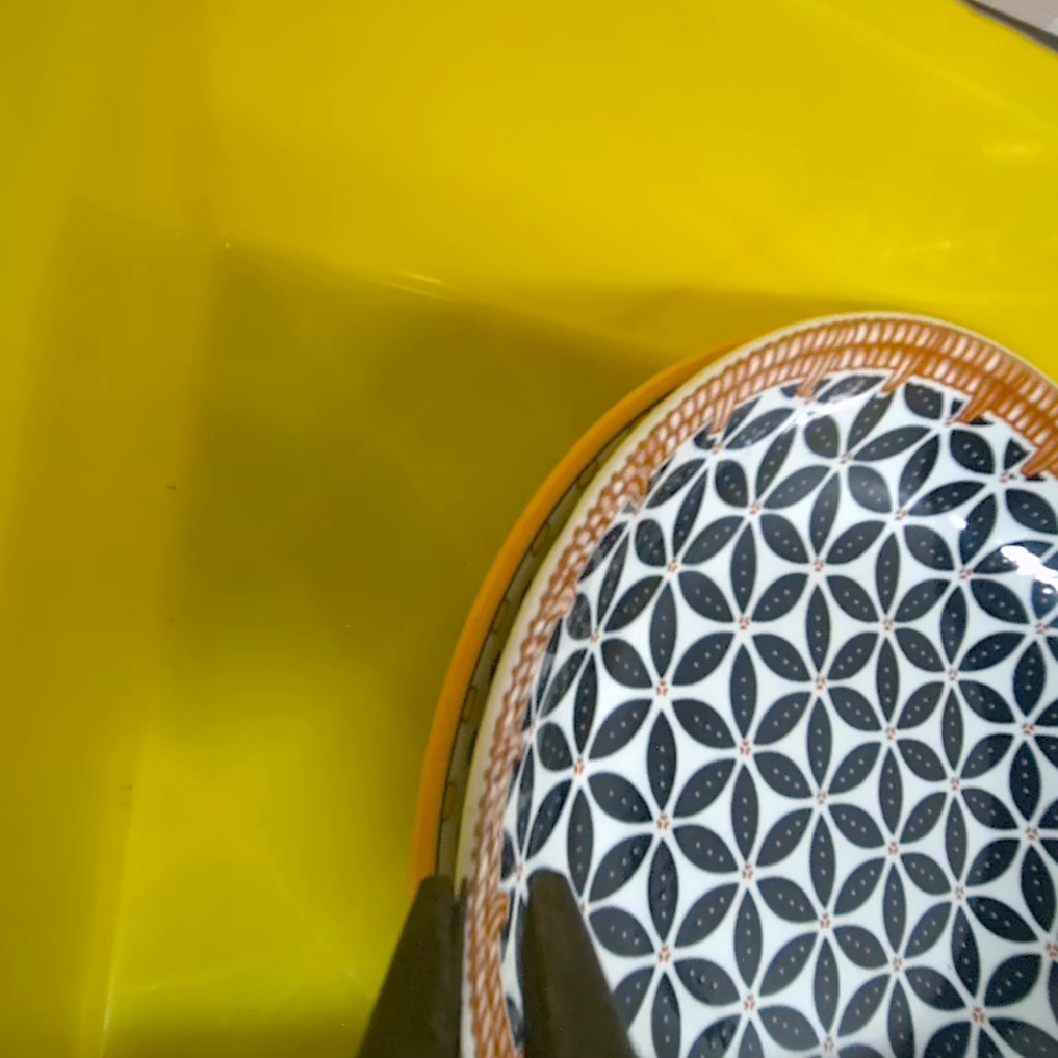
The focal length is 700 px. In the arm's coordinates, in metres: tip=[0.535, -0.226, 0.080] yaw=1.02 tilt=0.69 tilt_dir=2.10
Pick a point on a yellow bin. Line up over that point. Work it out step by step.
Yellow bin: pixel (336, 180)
Spot straight below the gripper: (387, 815)
Offset right in the image ≈ -0.018 m
Offset up in the image ≈ 0.108 m
Image right, in the arm's axes = (cos(yaw), sin(yaw)) = (cos(1.02), sin(1.02)) = (0.523, 0.852)
Image up, in the arm's axes = (-sin(yaw), cos(yaw)) = (-0.852, 0.523)
Move = offset right × image right + offset up × image up = -0.018 × (0.523, 0.852) + 0.108 × (-0.852, 0.523) = (-0.101, 0.041) m
Target = tip + move = (0.535, -0.226) + (-0.101, 0.041) = (0.434, -0.185) m
Distance to move = √((-0.101)² + 0.041²) = 0.109 m
Lined up already (within 0.02 m)? 0.109 ≥ 0.02, so no
